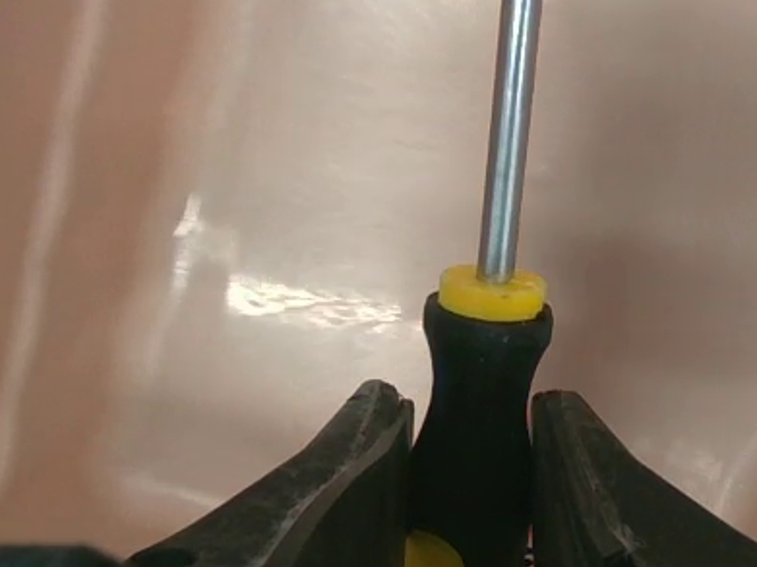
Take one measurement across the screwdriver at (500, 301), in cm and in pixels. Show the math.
Physical size ≈ 1.8 cm
Opposite edges: (428, 297), (546, 304)
Size in pixels = sqrt((546 - 428)^2 + (304 - 297)^2) = 118 px
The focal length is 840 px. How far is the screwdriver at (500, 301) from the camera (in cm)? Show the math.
Depth = focal length * physical size / size in pixels = 840 * 1.8 / 118 = 12.8 cm
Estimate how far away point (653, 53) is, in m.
0.188
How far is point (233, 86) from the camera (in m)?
0.190
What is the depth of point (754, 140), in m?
0.193
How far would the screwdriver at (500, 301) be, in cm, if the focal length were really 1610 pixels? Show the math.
Depth = focal length * physical size / size in pixels = 1610 * 1.8 / 118 = 24.6 cm
